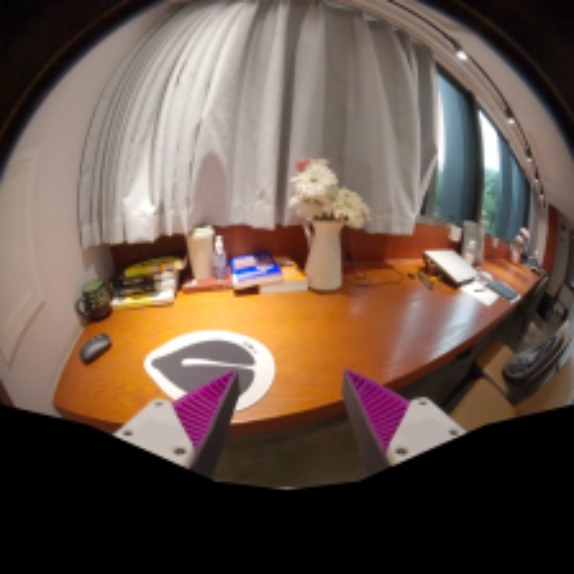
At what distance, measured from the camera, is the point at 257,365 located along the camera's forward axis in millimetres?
409

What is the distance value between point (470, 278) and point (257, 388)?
1051mm

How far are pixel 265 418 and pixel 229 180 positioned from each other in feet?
2.123

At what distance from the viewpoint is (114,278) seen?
0.565 m

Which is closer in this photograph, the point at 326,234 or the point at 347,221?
the point at 347,221

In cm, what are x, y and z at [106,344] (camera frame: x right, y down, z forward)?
(-42.0, 13.5, 37.5)

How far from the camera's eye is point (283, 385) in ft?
1.212

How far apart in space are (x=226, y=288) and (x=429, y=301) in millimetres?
679

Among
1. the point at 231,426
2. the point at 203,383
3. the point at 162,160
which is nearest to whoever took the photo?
the point at 231,426

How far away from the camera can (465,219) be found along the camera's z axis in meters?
1.180

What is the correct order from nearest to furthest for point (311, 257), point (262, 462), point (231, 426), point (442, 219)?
point (231, 426) → point (311, 257) → point (262, 462) → point (442, 219)

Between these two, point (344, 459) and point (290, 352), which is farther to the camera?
point (344, 459)

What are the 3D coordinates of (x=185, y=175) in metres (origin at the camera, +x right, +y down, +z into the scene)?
(-0.269, -0.293, 0.496)

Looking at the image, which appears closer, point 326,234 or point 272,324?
point 272,324

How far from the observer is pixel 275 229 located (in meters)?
0.819

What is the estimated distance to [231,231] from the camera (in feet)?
2.551

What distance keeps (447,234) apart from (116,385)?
5.164 feet

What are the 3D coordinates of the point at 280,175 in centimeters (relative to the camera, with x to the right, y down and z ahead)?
(-2.1, -33.8, 62.7)

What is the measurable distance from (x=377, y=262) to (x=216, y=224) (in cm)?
71.7

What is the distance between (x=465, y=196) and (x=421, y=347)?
1.380m

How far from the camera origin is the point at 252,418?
304mm

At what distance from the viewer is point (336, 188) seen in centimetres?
54.7

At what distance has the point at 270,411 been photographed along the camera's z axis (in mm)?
319
